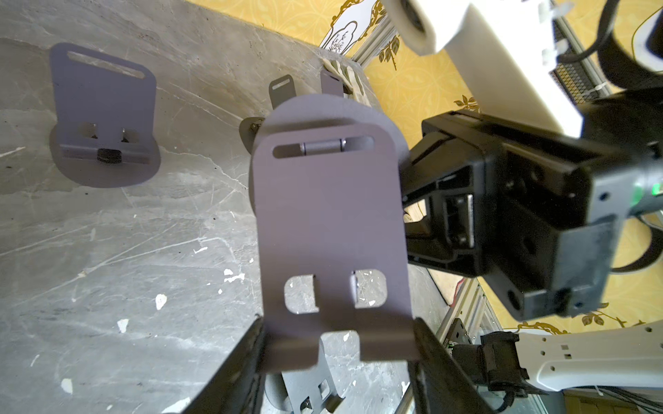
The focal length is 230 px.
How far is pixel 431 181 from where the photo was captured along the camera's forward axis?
4.09 inches

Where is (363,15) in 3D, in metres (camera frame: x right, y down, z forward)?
(0.085, -0.483, 0.643)

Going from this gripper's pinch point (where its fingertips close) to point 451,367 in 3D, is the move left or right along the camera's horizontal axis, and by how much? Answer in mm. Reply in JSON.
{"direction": "right", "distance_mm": 34}

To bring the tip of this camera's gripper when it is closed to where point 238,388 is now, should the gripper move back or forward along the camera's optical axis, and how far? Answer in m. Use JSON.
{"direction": "back", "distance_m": 0.028}

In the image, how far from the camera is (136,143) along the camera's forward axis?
0.709ft

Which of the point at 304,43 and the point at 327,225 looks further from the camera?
the point at 304,43

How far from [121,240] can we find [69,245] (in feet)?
0.111

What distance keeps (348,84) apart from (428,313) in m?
0.547

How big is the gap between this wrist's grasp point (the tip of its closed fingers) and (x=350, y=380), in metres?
0.292

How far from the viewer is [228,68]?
392 millimetres

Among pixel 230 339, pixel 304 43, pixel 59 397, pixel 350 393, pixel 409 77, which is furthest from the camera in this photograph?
pixel 409 77

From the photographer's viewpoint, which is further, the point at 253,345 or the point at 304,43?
the point at 304,43

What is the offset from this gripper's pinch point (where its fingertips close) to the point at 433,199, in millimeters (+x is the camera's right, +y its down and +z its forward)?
(48, -51, 16)

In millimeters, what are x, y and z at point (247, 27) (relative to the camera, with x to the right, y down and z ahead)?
(-172, -327, 465)

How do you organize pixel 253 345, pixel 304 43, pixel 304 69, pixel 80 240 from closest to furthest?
pixel 253 345 → pixel 80 240 → pixel 304 69 → pixel 304 43

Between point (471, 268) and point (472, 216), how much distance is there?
0.024 meters

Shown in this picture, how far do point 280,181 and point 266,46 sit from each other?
1.676 ft

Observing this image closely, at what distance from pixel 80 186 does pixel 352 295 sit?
0.936 feet

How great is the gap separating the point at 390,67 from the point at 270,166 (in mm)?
795

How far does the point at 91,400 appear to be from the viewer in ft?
0.585

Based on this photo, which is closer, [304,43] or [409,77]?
[304,43]

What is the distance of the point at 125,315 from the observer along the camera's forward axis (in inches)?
8.12

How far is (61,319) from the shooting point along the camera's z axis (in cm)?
18.4

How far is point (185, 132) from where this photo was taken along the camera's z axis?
30.3 centimetres

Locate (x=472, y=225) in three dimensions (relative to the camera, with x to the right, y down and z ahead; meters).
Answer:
(0.061, 0.010, 0.101)

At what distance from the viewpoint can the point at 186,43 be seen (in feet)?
1.172

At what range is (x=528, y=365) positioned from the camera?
33.8 cm
